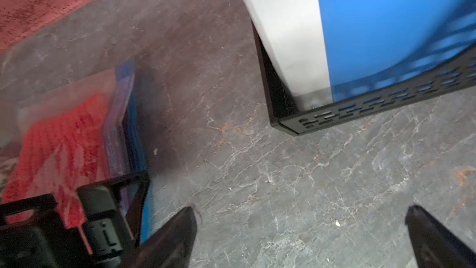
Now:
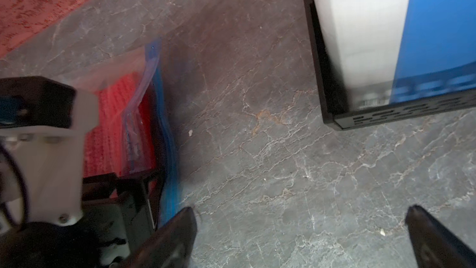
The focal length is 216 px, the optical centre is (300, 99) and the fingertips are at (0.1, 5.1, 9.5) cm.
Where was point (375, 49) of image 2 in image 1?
[307, 60]
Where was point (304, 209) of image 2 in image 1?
[268, 212]
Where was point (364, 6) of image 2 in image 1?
[288, 26]
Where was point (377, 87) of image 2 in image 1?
[319, 94]
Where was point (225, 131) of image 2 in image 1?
[190, 147]
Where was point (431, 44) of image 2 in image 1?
[351, 54]
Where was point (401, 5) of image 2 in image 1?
[317, 24]
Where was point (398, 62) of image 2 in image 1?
[329, 70]
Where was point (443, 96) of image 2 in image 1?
[369, 96]
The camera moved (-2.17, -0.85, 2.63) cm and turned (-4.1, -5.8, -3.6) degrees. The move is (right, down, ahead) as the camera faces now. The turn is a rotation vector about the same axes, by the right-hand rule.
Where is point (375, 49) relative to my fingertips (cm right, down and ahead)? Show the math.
Match in image 1: (307, 60)
Lens distortion: small
With the camera's turn undone = (307, 60) rotated by (4.1, 5.8, 3.6) degrees = (332, 45)
Shift in x = 332 - 375 = -43 px
Pixels from centre = 332 - 300 = 32 px
Depth = (focal length × move right - pixels from centre × move ahead) / shift = (216 × (-2.17) - 32 × 2.63) / (-43) = (-468.72 - 84.16) / (-43) = -552.88 / (-43) = 12.9 cm
Right of the camera ≈ 4.5 cm
Down from the camera ≈ -2.8 cm
Offset = (right, down, depth) - fingertips = (4.5, -2.8, 12.9) - (0.1, 5.1, 9.5) = (4.4, -7.9, 3.4) cm
Between the fingers? no
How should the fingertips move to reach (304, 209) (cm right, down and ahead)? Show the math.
Match in image 1: (268, 212)
Lens distortion: small
With the camera's turn undone = (268, 212) rotated by (4.1, 5.8, 3.6) degrees = (285, 190)
Shift in x = 285 - 304 = -19 px
Pixels from centre = 285 - 300 = -15 px
Depth = (focal length × move right - pixels from centre × move ahead) / shift = (216 × (-2.17) - (-15) × 2.63) / (-19) = (-468.72 - (-39.45)) / (-19) = -429.27 / (-19) = 22.6 cm
Right of the camera ≈ 0.5 cm
Down from the camera ≈ 10.7 cm
Offset = (right, down, depth) - fingertips = (0.5, 10.7, 22.6) - (0.1, 5.1, 9.5) = (0.4, 5.6, 13.1) cm
Between the fingers? no
